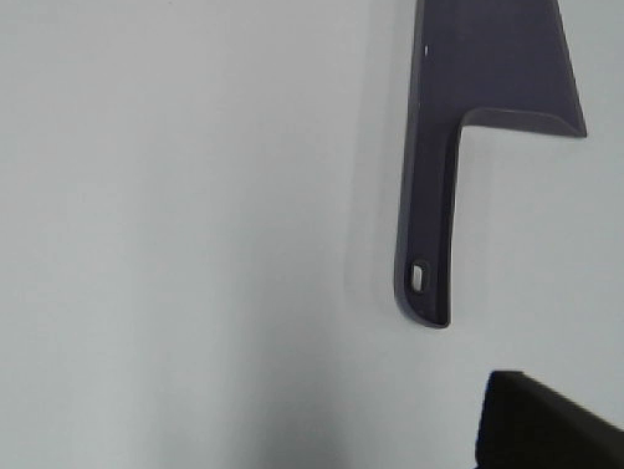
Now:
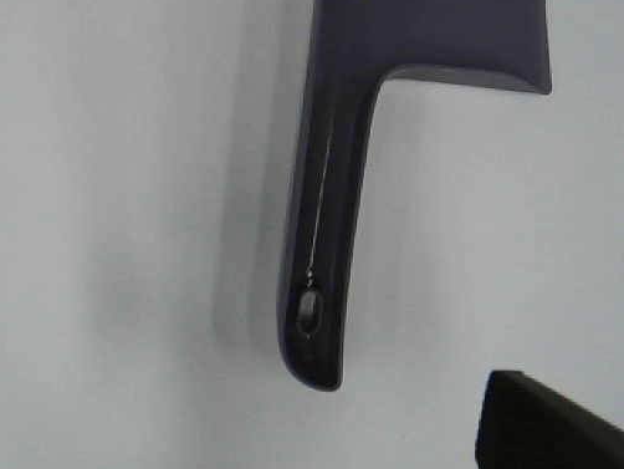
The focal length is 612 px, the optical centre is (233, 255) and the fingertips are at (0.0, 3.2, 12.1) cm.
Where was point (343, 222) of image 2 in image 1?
[442, 218]
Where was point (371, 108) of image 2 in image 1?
[457, 141]
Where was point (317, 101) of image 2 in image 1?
[418, 138]
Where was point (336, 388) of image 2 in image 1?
[444, 327]
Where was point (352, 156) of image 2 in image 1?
[445, 174]
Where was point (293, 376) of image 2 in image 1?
[408, 320]
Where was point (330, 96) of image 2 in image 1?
[426, 131]
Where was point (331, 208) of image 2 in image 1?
[432, 205]
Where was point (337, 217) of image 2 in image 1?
[437, 211]
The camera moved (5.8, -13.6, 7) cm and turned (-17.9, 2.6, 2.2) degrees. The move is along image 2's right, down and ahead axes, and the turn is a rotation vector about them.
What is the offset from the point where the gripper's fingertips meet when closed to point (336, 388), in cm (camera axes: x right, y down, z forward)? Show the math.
In image 1: (444, 327)
Lens distortion: small
Without the rotation = (444, 327) rotated by (17.9, -2.6, -2.2) degrees = (415, 127)
Parallax in y = 127 - 388 = -261 px
Pixels from centre = 127 - 255 = -128 px
Depth = (focal length · move down - pixels from centre · move ahead) / parallax = (612 · (-13.6) - (-128) · 7) / (-261) = (-8323.2 - (-896)) / (-261) = -7427.2 / (-261) = 28.5 cm
Right of the camera = (x - centre x) · depth / focal length = (336 - 233) · 28.5 / 612 = 4.8 cm
Down from the camera = (y - centre y) · depth / focal length = (388 - 255) · 28.5 / 612 = 6.2 cm
Offset = (right, down, depth) - fingertips = (4.8, 6.2, 28.5) - (0.0, 3.2, 12.1) = (4.8, 3.0, 16.4) cm
Would the fingertips close on that exact spot? no
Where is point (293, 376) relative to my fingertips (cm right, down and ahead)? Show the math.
In image 1: (408, 320)
Lens distortion: small
Without the rotation = (408, 320) rotated by (17.9, -2.6, -2.2) degrees = (380, 121)
Parallax in y = 121 - 376 = -255 px
Pixels from centre = 121 - 255 = -134 px
Depth = (focal length · move down - pixels from centre · move ahead) / parallax = (612 · (-13.6) - (-134) · 7) / (-255) = (-8323.2 - (-938)) / (-255) = -7385.2 / (-255) = 29.0 cm
Right of the camera = (x - centre x) · depth / focal length = (293 - 233) · 29.0 / 612 = 2.8 cm
Down from the camera = (y - centre y) · depth / focal length = (376 - 255) · 29.0 / 612 = 5.7 cm
Offset = (right, down, depth) - fingertips = (2.8, 5.7, 29.0) - (0.0, 3.2, 12.1) = (2.8, 2.5, 16.9) cm
Would the fingertips close on that exact spot? no
